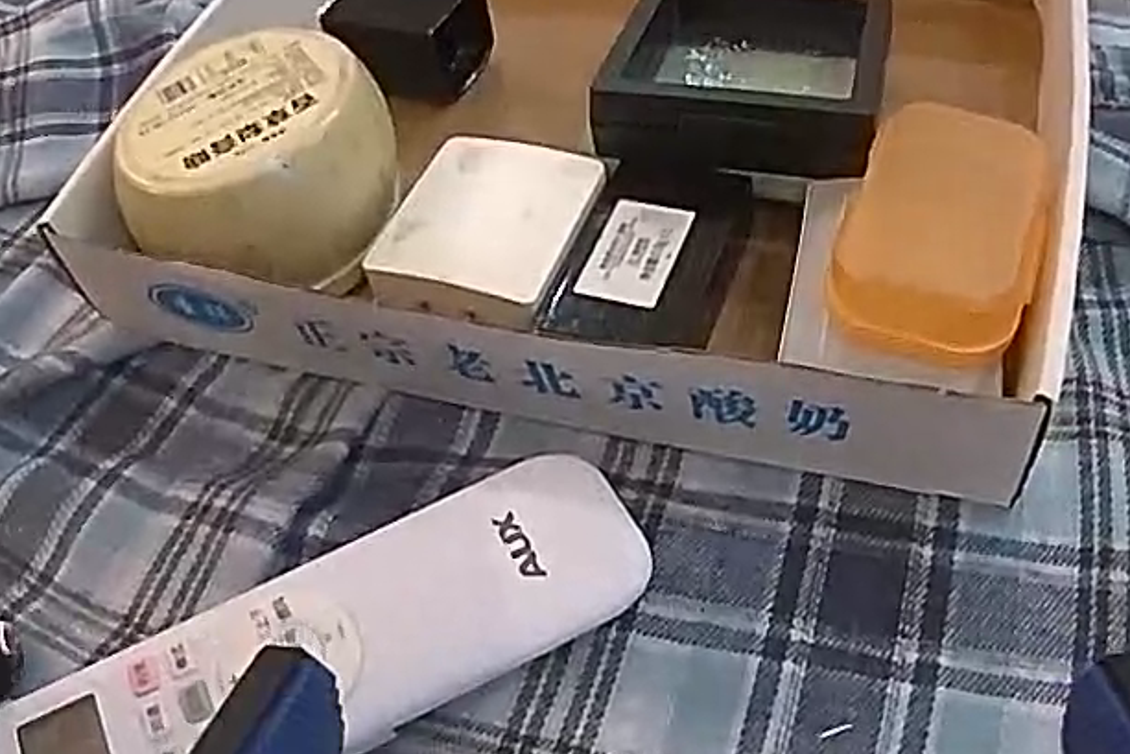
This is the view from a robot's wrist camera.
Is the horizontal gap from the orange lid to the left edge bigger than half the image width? yes
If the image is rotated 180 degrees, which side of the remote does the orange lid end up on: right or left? left
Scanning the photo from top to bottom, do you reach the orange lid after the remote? no
